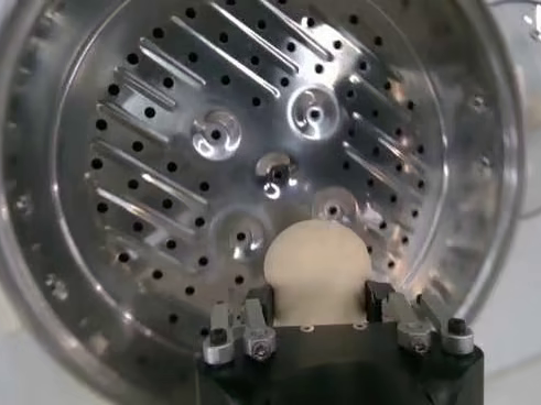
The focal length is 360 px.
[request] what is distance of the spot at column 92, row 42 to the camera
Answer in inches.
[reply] About 9 in from the camera.
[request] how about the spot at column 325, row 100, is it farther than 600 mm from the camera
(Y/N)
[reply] N
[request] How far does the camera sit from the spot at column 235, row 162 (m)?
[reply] I'd say 0.25 m.
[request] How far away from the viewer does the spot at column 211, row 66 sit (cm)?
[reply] About 24 cm.
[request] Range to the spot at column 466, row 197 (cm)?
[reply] About 26 cm from the camera.
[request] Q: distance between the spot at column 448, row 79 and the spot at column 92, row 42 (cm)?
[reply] ~24 cm
